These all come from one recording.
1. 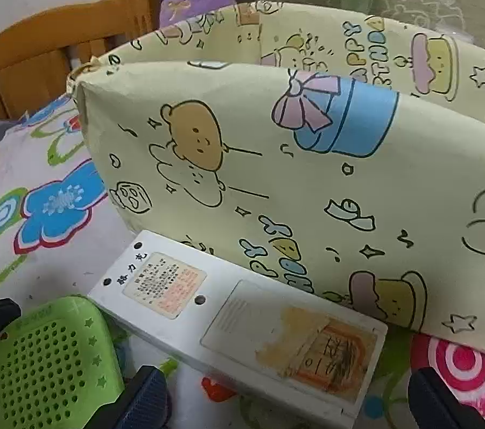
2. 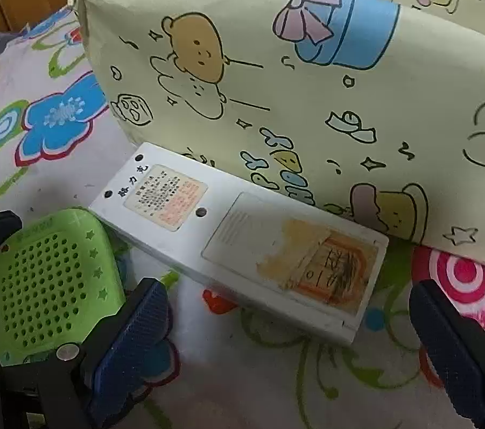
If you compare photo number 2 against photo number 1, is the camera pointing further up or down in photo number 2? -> down
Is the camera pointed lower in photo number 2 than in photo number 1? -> yes
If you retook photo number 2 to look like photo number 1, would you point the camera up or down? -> up
